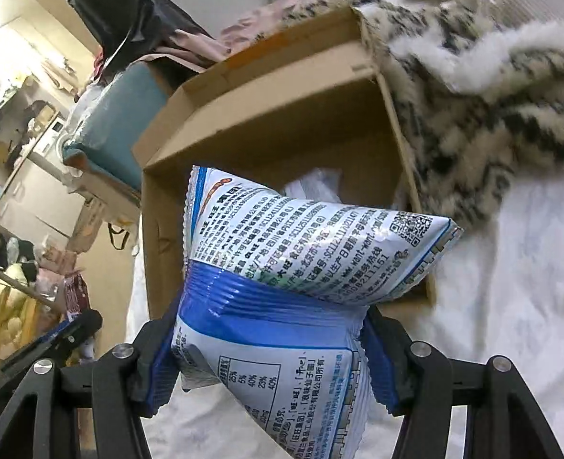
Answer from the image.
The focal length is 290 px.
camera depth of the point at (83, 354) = 18 cm.
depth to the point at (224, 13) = 127 cm.
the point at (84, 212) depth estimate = 233 cm.
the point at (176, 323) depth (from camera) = 9 cm.
